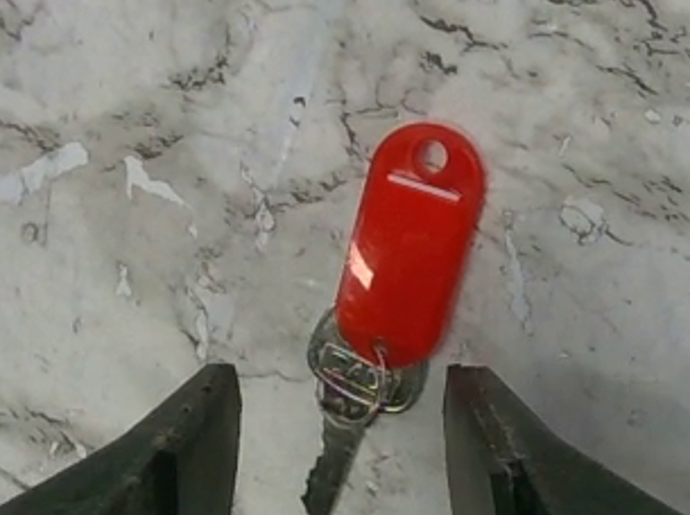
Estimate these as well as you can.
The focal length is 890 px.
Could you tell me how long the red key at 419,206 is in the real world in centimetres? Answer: 4.8
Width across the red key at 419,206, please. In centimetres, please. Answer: 2.2
